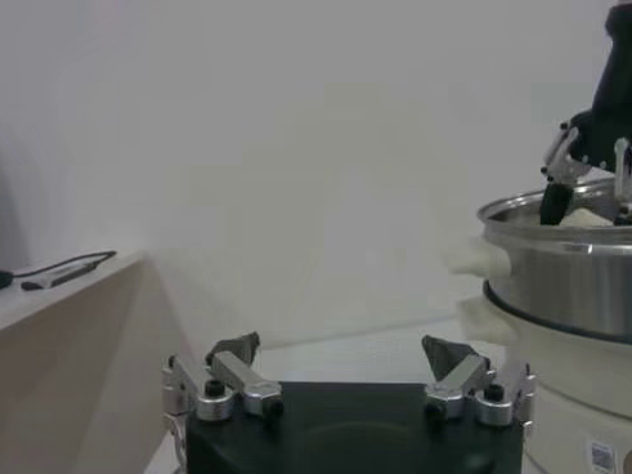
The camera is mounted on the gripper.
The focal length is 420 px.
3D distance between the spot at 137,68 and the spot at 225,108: 15.8 cm
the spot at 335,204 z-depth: 70.5 cm
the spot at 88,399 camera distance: 77.6 cm
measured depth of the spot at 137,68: 69.4 cm
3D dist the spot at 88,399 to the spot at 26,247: 29.3 cm
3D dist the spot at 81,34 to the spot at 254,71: 28.8 cm
